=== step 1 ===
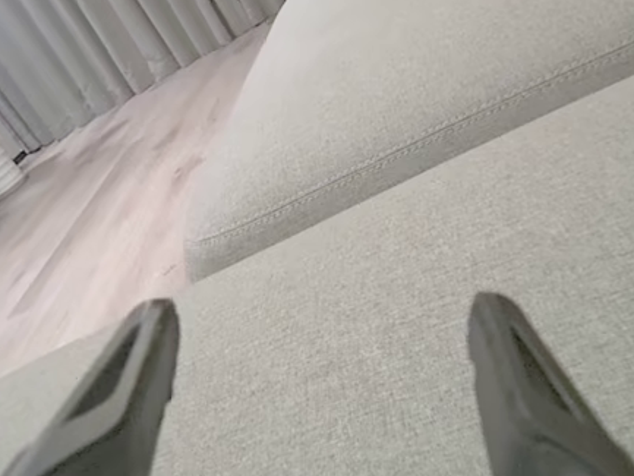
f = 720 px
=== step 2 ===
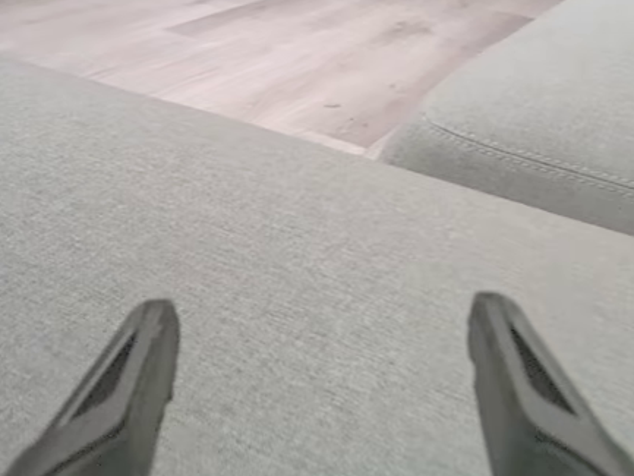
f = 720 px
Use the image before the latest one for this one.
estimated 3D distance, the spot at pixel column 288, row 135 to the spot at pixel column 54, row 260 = 1590 millimetres
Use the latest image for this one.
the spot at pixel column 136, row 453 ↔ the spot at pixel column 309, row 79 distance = 1566 millimetres
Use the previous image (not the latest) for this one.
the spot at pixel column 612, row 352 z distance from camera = 235 millimetres
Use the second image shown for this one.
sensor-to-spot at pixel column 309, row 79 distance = 1605 millimetres
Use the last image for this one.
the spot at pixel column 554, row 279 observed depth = 281 millimetres
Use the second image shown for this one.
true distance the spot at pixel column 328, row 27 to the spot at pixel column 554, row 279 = 1786 millimetres
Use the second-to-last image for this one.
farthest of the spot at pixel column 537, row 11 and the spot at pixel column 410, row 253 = The spot at pixel column 537, row 11
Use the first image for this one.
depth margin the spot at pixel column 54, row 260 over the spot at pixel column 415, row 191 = 1673 millimetres
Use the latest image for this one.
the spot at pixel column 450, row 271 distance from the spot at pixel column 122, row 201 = 137 millimetres
